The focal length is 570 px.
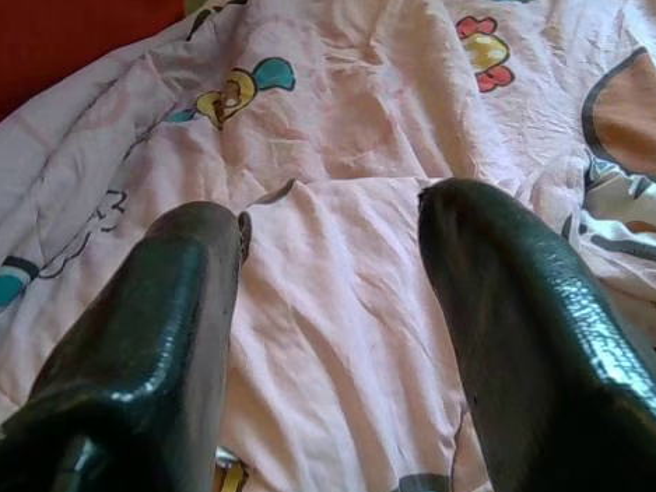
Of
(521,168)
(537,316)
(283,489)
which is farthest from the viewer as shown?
(521,168)

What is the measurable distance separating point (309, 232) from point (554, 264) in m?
0.30

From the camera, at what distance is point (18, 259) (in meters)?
0.44

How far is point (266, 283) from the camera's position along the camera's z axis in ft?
1.09

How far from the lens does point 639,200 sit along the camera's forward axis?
378mm

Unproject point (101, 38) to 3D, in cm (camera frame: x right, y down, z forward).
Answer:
(-24.0, -21.8, 59.6)

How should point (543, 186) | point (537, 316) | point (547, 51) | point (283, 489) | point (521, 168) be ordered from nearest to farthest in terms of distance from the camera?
1. point (537, 316)
2. point (283, 489)
3. point (543, 186)
4. point (521, 168)
5. point (547, 51)

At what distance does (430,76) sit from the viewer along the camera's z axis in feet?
1.83

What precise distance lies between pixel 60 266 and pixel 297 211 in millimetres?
211

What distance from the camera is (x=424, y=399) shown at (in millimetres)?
315

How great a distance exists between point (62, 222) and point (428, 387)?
0.33m

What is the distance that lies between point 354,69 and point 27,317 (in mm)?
384

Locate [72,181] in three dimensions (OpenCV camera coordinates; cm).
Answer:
(-22.3, -5.6, 48.6)

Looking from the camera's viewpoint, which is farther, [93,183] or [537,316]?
[93,183]

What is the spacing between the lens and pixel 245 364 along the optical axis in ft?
0.98

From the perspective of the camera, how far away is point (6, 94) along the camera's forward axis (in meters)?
0.52

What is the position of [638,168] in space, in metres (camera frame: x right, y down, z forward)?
(0.253, -0.063, 0.457)

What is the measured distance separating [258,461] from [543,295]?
0.24 meters

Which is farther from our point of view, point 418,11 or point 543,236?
point 418,11

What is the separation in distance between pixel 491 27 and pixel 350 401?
485mm

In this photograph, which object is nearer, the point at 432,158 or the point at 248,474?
the point at 248,474

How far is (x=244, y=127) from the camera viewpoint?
52.8cm

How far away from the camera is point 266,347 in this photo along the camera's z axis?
0.31m
